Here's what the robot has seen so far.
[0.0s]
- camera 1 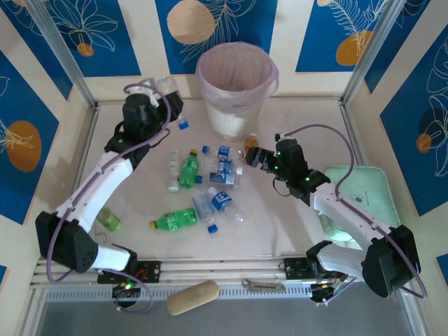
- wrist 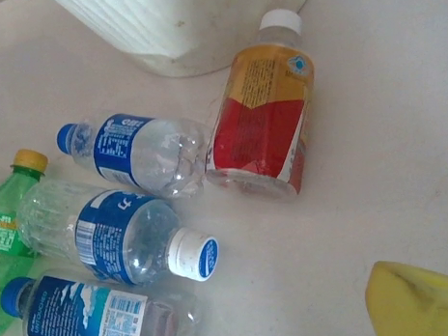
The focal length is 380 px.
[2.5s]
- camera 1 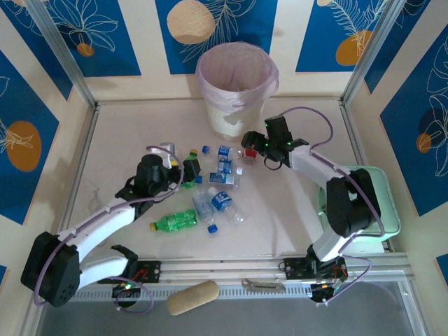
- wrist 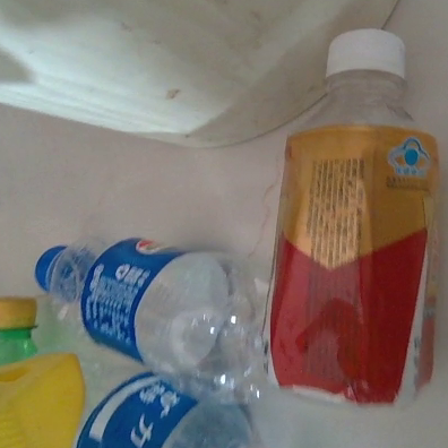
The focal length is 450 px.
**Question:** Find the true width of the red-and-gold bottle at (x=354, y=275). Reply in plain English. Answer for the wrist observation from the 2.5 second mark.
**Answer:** Roughly 54 millimetres.

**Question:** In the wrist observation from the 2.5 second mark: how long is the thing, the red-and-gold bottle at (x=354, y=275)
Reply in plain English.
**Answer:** I make the red-and-gold bottle at (x=354, y=275) about 128 millimetres.

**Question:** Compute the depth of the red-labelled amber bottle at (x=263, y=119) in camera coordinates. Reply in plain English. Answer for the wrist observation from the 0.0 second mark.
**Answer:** 229 millimetres.

